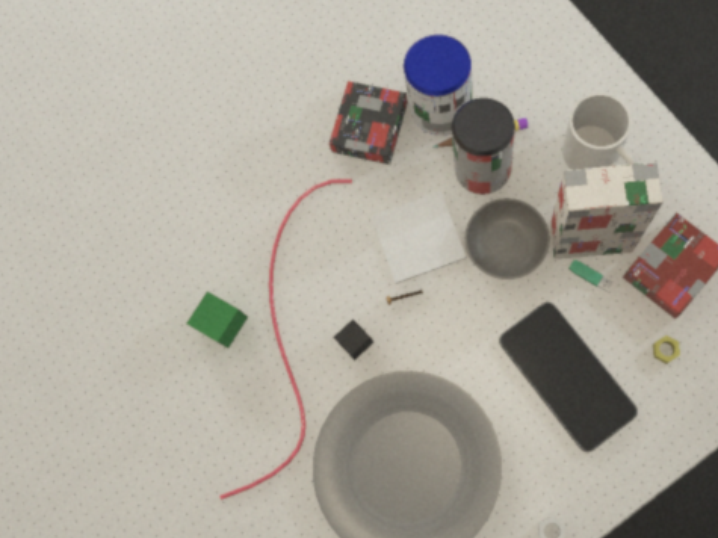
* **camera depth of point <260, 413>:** 944 millimetres.
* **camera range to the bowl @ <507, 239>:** 952 millimetres.
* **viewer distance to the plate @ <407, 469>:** 902 millimetres.
